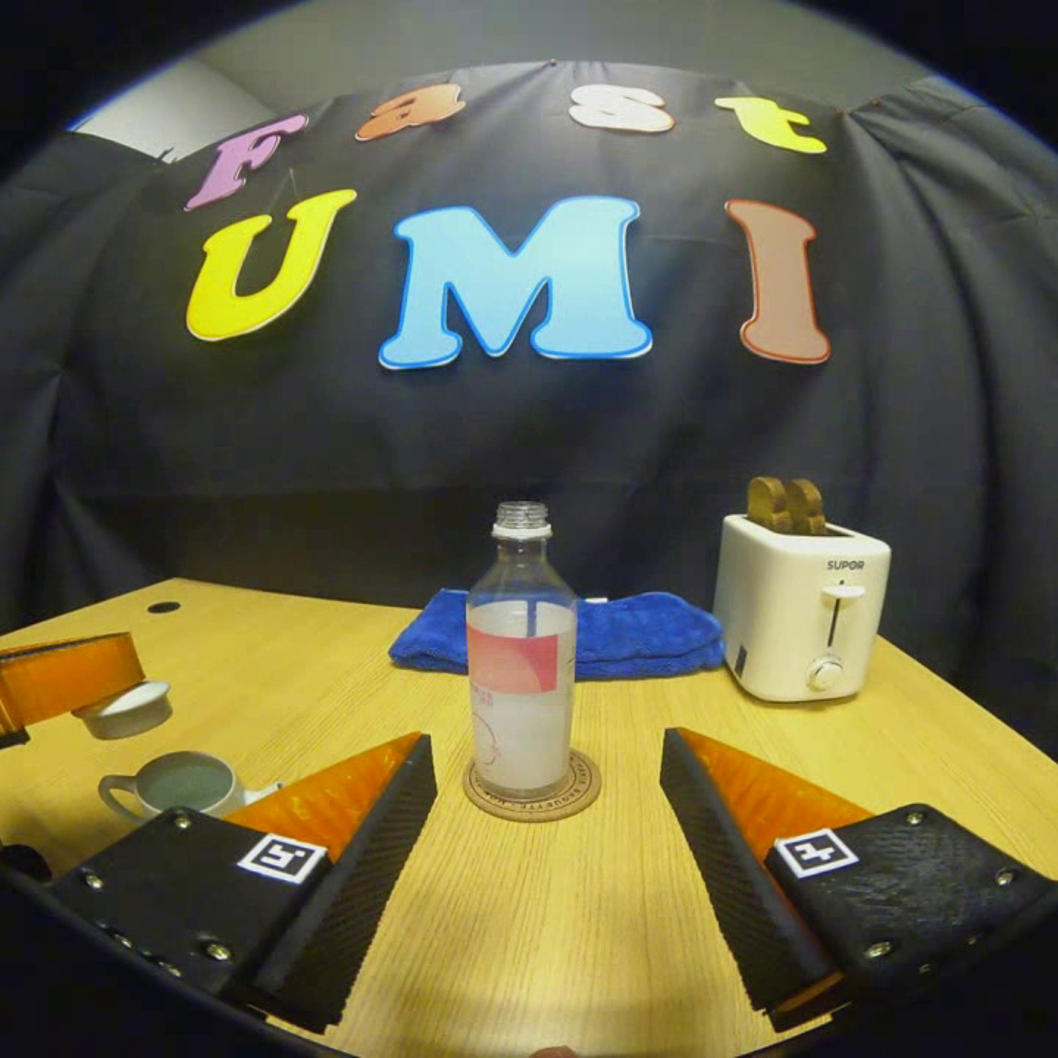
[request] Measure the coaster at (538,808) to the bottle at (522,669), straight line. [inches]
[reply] about 4.2 in
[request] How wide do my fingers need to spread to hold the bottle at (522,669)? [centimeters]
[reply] about 5.2 cm
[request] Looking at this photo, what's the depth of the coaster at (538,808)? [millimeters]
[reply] about 229 mm
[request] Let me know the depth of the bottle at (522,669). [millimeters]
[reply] about 212 mm
